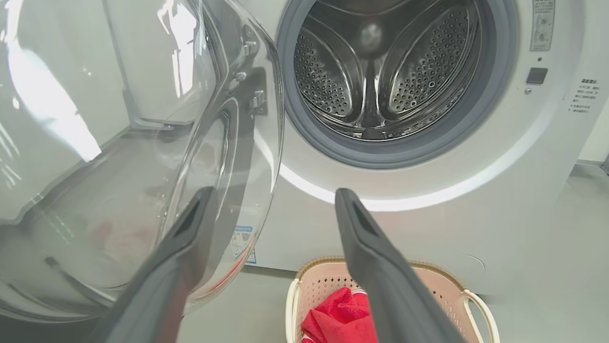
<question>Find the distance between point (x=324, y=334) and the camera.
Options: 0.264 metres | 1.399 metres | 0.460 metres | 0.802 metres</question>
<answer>0.460 metres</answer>
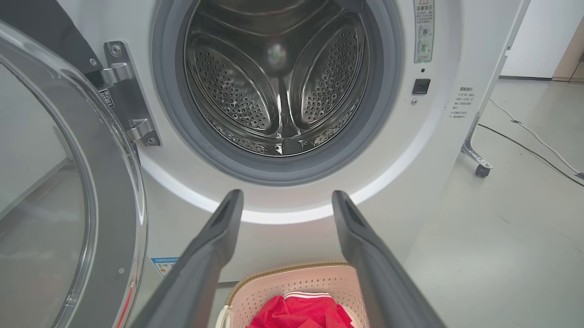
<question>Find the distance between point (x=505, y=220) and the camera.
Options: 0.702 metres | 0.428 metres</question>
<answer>0.702 metres</answer>
